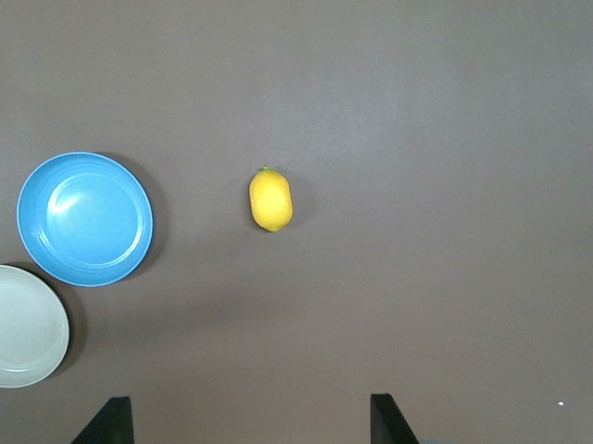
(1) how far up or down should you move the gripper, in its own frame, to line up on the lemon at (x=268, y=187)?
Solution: Up: 10.2 centimeters.
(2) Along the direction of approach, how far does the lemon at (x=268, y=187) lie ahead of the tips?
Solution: 40.7 centimeters.
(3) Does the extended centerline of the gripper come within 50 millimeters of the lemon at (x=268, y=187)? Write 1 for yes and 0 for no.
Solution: 0
